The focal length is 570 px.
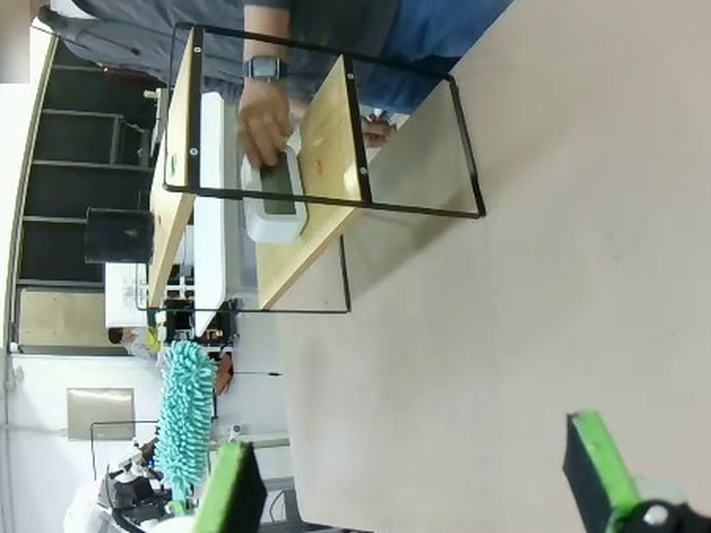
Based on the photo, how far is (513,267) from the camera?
0.607m

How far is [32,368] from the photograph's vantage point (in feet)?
13.311

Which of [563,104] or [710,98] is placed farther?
[563,104]

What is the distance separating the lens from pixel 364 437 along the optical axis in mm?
946

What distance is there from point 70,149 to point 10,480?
2.749 meters

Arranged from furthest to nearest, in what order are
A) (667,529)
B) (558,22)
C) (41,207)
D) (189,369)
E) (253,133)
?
(41,207) → (189,369) → (253,133) → (558,22) → (667,529)

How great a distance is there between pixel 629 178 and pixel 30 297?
466.3cm

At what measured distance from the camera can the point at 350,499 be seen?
1.010 m

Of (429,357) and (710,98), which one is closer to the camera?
(710,98)

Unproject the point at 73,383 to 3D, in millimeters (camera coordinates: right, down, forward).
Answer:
(-2257, 925, 4153)

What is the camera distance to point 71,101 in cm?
440.0

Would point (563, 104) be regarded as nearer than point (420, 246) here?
Yes

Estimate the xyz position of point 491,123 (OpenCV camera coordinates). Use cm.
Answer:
(15.7, -16.7, 64.6)

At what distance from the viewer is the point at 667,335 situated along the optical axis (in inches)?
16.81

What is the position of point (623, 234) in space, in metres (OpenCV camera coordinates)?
(0.241, -0.030, 0.479)

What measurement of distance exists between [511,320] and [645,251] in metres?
0.189

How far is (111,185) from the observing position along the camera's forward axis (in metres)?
4.454

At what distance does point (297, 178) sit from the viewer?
0.711 meters

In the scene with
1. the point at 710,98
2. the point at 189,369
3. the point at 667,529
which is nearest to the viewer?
the point at 667,529

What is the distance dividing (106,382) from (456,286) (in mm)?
4224

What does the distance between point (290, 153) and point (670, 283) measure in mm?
479

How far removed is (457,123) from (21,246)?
445.7 centimetres

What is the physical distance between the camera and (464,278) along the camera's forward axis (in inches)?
27.14
